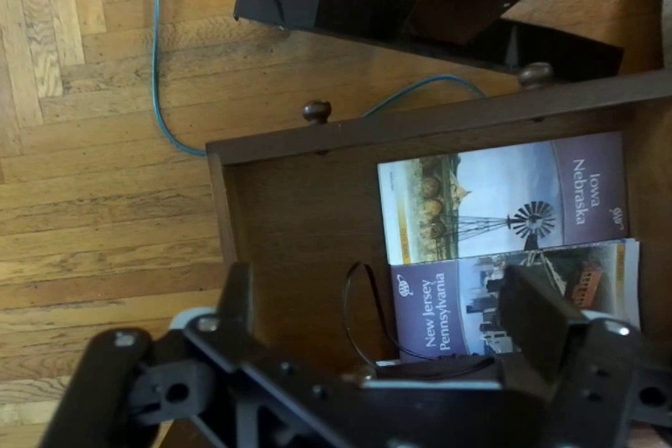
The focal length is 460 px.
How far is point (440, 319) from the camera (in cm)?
43.3
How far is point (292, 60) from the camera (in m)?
0.87
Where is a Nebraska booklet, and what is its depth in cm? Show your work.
Location: (530, 196)
Edge pixels: (382, 215), (624, 184)
Size in the image = √((624 − 382)² + (215 − 184)²) = 244 px
Physical size ≈ 21.4 cm
Distance from the camera = focal length × physical size ÷ size in the image = 460 × 21.4 ÷ 244 = 40.3 cm
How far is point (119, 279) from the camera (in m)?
0.95
